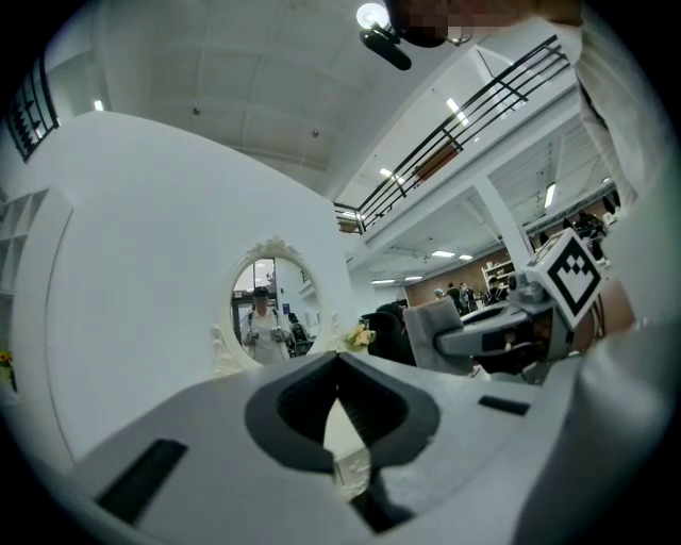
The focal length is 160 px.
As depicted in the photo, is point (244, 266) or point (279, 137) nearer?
point (244, 266)

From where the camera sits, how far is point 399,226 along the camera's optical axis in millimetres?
2831

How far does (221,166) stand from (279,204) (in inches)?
20.65

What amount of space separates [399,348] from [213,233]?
1.183 metres

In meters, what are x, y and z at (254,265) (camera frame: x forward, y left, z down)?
(0.772, 0.442, -0.034)

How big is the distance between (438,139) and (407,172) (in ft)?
2.950

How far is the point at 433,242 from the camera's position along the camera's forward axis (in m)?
4.112

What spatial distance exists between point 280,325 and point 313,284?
28.3 centimetres

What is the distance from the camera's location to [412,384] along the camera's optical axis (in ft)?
0.201

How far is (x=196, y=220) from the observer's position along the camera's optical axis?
2.143 feet

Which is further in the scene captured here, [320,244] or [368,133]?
[368,133]

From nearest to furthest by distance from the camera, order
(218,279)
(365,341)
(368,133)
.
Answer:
(218,279), (365,341), (368,133)

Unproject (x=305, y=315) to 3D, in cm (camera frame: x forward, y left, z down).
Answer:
(83.3, 18.5, 23.3)

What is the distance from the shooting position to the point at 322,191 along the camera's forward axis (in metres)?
5.017

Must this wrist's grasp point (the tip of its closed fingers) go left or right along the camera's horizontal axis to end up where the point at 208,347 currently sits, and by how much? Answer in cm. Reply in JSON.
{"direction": "left", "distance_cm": 55.9}

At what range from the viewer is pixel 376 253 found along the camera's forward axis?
3629mm

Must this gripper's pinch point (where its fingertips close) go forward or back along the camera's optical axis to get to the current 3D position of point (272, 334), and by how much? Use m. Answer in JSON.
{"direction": "forward", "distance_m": 0.608}

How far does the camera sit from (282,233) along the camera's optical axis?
35.49 inches

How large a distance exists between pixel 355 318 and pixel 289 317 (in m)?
0.389

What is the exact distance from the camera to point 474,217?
288.4cm

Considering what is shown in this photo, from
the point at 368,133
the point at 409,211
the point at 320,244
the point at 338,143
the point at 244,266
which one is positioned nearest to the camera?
the point at 244,266

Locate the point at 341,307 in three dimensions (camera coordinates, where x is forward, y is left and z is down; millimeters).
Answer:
(921, -3, 204)

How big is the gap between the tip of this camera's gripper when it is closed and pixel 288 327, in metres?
0.753

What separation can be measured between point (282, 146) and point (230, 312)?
506.6 centimetres

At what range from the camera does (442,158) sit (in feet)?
7.157

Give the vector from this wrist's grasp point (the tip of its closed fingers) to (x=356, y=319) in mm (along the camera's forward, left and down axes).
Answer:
(839, -93, 236)

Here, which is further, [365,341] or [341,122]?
[341,122]
